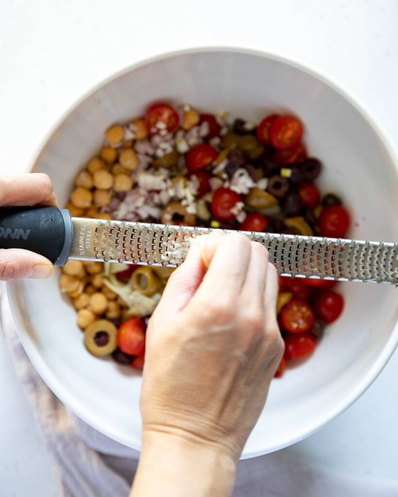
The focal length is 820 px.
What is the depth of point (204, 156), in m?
0.644
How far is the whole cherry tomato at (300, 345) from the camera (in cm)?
62.6
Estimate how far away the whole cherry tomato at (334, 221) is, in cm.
62.9
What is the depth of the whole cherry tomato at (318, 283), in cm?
63.9
